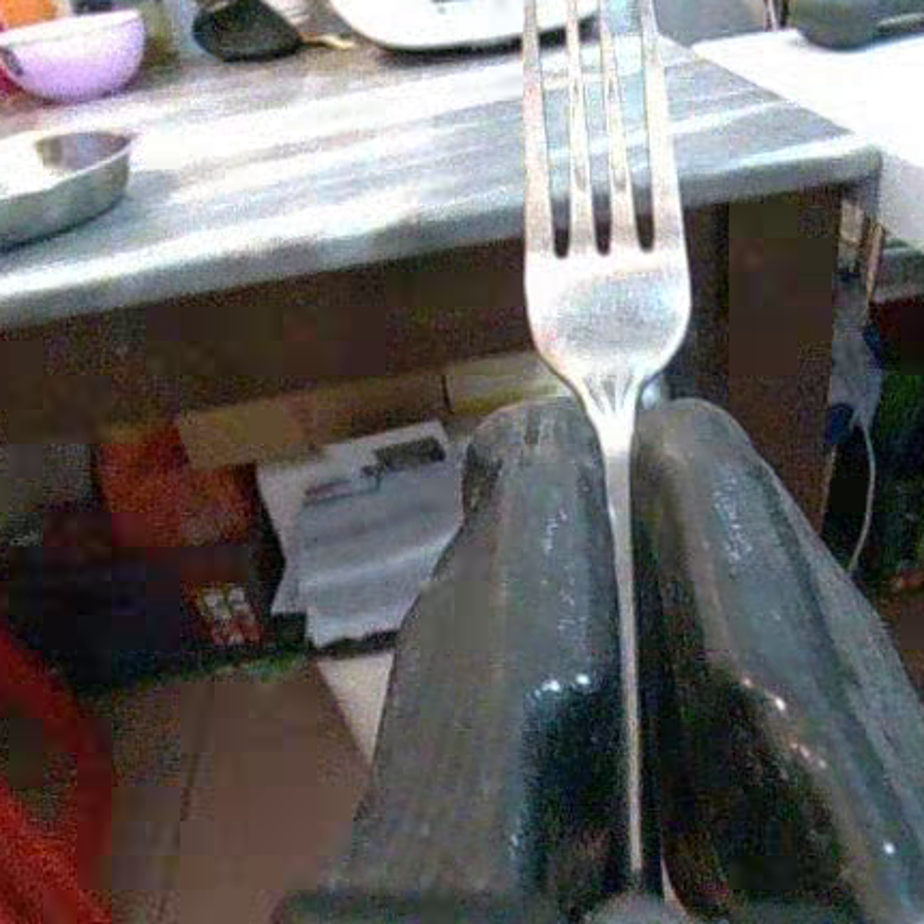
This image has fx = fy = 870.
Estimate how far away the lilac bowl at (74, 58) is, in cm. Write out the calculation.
Actual size: about 12.0 cm
Edges: (6, 73), (142, 44)
Size in pixels = sqrt((142 - 6)^2 + (73 - 44)^2) = 139 px
Distance = focal length * actual size / size in pixels = 870 * 12.0 / 139 = 75.1 cm
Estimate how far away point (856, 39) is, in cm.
60.1
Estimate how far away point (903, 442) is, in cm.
92.8
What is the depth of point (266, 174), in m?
0.50
